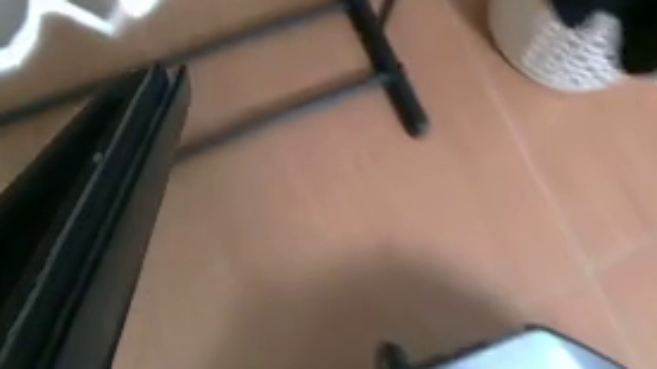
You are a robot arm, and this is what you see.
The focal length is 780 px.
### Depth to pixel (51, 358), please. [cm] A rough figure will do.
Maybe 15 centimetres.

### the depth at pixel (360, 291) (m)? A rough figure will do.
1.33 metres.

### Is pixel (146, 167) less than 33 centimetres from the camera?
Yep

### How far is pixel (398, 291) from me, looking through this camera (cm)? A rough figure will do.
Close to 134 centimetres.

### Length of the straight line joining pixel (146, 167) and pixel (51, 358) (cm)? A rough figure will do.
7 centimetres or so.

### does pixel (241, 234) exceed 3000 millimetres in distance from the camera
Nope

